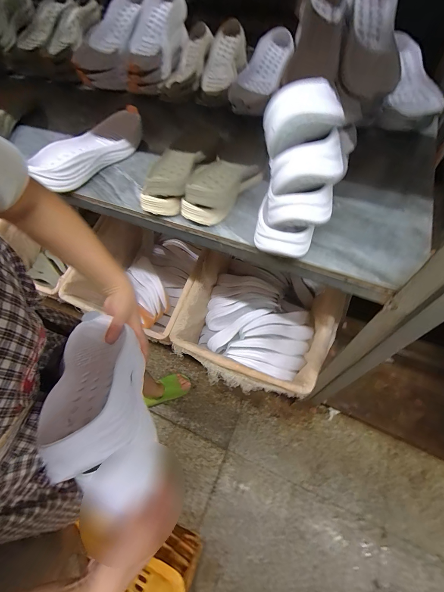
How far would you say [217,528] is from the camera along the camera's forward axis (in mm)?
969

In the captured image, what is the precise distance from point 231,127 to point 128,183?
315 millimetres

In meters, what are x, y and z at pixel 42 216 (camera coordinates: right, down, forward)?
(-0.269, -0.120, 0.391)

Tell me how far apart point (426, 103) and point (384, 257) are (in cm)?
41.9

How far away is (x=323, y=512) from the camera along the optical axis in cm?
98.7

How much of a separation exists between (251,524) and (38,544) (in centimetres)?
72.6

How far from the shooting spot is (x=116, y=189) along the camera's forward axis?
1.795 feet

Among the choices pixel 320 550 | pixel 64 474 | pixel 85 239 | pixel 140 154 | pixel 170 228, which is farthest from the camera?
pixel 320 550

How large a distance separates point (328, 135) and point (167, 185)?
10.32 inches

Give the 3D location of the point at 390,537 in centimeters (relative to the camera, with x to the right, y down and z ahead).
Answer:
(61.1, 87.3, 94.3)

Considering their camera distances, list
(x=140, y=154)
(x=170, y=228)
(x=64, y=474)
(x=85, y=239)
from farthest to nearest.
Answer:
(x=140, y=154), (x=170, y=228), (x=85, y=239), (x=64, y=474)

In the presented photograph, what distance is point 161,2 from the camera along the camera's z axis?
0.77 meters

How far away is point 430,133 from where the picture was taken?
1.935ft

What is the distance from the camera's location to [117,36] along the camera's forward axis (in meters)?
0.78

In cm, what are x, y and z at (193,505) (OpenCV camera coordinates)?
(-11.1, 81.3, 101.0)

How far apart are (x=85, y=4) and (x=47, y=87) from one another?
1.011 ft

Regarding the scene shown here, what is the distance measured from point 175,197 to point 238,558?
1.21 metres

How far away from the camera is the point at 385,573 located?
35.37 inches

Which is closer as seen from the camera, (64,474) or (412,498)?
(64,474)

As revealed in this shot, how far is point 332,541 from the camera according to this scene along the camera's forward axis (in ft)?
3.09

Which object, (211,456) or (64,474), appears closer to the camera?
(64,474)

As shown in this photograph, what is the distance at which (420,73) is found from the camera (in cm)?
60.1

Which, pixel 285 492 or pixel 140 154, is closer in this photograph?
pixel 140 154
